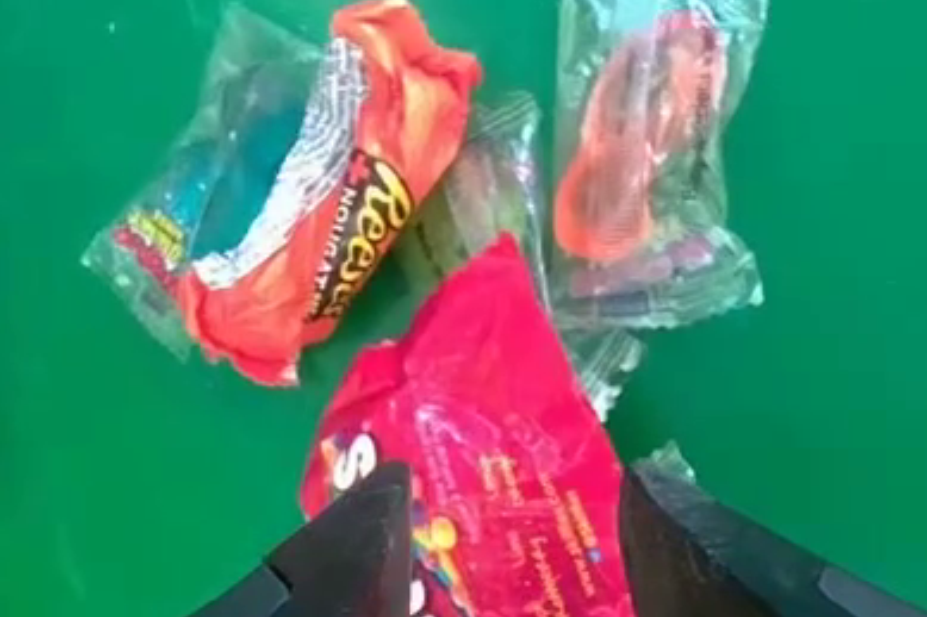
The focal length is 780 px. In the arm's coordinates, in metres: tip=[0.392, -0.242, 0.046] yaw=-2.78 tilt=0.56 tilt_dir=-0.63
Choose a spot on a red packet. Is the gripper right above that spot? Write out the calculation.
Red packet: pixel (492, 525)
Where the gripper would land: (572, 501)
Error right in the picture ≈ -0.014 m
Error up in the picture ≈ -0.004 m
Picture right, in the arm's axes = (cos(yaw), sin(yaw)) = (cos(-2.78), sin(-2.78)) = (-0.935, -0.354)
Picture up, in the arm's axes = (-sin(yaw), cos(yaw)) = (0.354, -0.935)
Move = error right × picture right + error up × picture up = -0.014 × (-0.935, -0.354) + (-0.004) × (0.354, -0.935) = (0.012, 0.009) m
Target = tip + move = (0.392, -0.242) + (0.012, 0.009) = (0.404, -0.233) m
Distance to move = √(0.012² + 0.009²) = 0.015 m
Lined up (within 0.02 m)? 0.015 < 0.02, so yes
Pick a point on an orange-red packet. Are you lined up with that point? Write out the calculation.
Orange-red packet: pixel (327, 191)
Where the gripper would land: (572, 501)
Error right in the picture ≈ -0.045 m
Error up in the picture ≈ 0.058 m
Picture right, in the arm's axes = (cos(yaw), sin(yaw)) = (cos(-2.78), sin(-2.78)) = (-0.935, -0.354)
Picture up, in the arm's axes = (-sin(yaw), cos(yaw)) = (0.354, -0.935)
Move = error right × picture right + error up × picture up = -0.045 × (-0.935, -0.354) + 0.058 × (0.354, -0.935) = (0.063, -0.038) m
Target = tip + move = (0.392, -0.242) + (0.063, -0.038) = (0.455, -0.280) m
Distance to move = √(0.063² + (-0.038)²) = 0.074 m
Lined up (within 0.02 m)? 0.074 ≥ 0.02, so no
